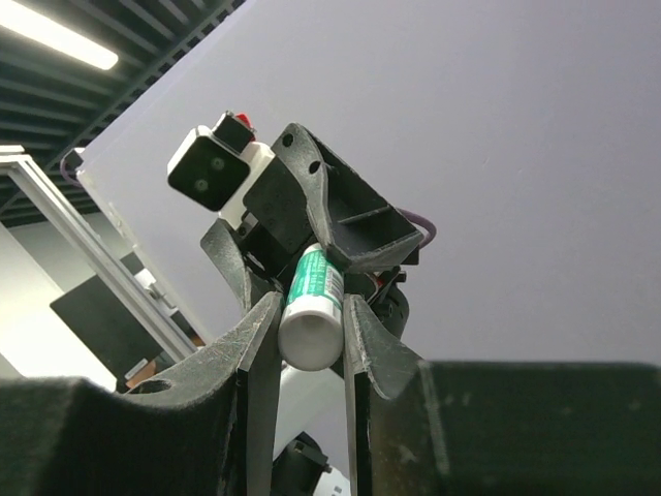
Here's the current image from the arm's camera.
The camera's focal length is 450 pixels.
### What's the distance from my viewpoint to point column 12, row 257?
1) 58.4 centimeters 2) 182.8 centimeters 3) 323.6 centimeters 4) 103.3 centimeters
3

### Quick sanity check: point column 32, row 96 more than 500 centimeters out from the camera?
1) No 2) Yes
1

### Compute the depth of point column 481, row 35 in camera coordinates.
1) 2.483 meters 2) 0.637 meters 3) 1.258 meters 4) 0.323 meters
2

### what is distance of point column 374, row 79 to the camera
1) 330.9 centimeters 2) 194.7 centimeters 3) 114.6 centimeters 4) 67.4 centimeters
4

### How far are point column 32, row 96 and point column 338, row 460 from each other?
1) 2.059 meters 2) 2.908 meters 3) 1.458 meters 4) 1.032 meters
2

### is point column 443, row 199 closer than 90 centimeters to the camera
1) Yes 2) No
1

